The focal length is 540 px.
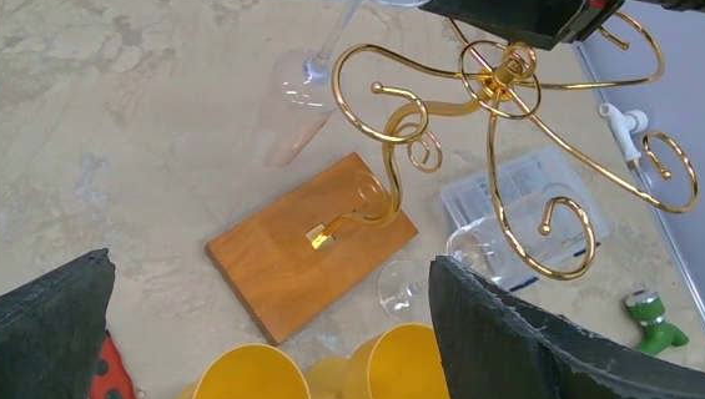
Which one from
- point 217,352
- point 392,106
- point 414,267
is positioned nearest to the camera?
point 217,352

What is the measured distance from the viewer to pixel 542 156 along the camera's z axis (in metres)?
0.75

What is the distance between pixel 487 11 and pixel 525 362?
0.27 metres

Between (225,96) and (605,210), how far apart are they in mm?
550

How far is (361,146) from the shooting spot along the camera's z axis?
0.67 metres

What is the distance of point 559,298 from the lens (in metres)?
0.69

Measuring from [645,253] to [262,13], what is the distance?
2.037 ft

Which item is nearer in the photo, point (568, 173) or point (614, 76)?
point (568, 173)

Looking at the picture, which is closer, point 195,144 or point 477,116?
point 195,144

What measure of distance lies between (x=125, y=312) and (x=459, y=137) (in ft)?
1.56

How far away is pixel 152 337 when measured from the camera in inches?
19.19

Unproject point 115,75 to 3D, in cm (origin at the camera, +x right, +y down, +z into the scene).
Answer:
(-26.7, -14.0, 57.5)

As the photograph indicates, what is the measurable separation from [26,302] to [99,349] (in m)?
0.04

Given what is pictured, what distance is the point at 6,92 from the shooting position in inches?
20.40

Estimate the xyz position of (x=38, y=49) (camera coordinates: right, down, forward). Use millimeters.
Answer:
(-346, -165, 550)

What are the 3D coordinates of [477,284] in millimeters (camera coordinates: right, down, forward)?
(27, 18, 121)

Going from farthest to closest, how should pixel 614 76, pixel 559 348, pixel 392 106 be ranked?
1. pixel 614 76
2. pixel 392 106
3. pixel 559 348

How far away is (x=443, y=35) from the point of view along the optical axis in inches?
31.99

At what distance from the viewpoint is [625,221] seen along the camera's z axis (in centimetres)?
79.6

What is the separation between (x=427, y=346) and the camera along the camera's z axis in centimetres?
42.9

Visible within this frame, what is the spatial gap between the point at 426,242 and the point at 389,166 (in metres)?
0.23

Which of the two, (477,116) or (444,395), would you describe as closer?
(444,395)

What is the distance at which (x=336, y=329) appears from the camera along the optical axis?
22.13 inches
